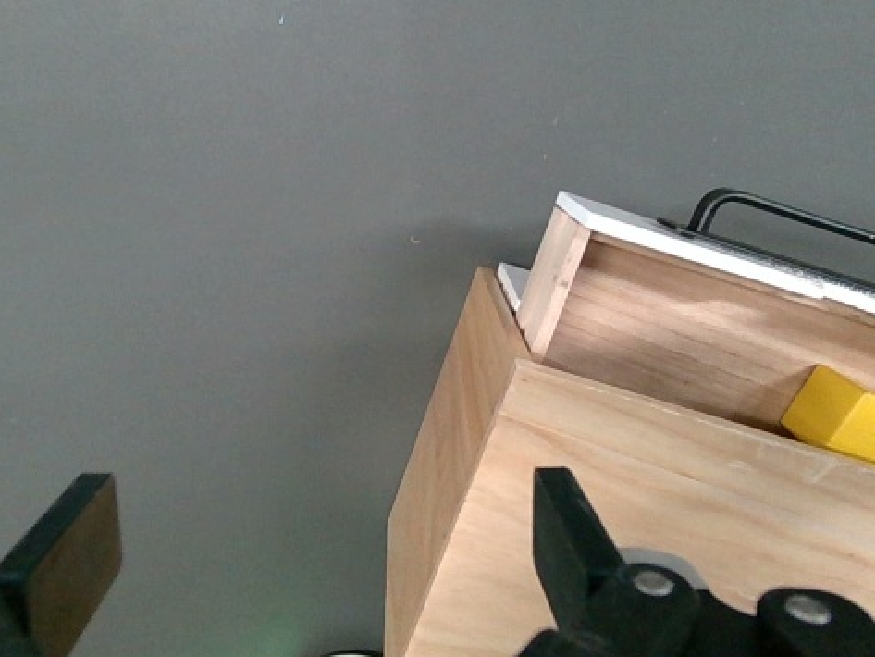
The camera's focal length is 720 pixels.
The approach depth from the fingertips to the handle is about twenty-six centimetres.
To bring the tool in line with the yellow block, nudge it right.
Only counting the approach direction, the yellow block is forward of the fingertip plane by twenty-six centimetres.
The left-right offset of the handle with respect to the end effector is twenty-five centimetres right.
